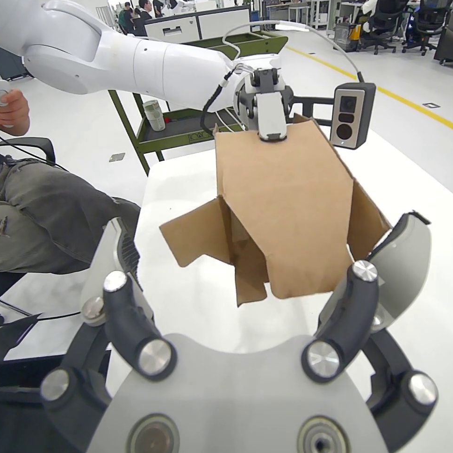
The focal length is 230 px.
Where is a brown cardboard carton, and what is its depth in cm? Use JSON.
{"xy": [288, 207], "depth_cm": 12.5}
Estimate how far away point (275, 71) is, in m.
0.20
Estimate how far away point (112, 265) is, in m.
0.09
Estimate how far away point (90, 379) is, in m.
0.07
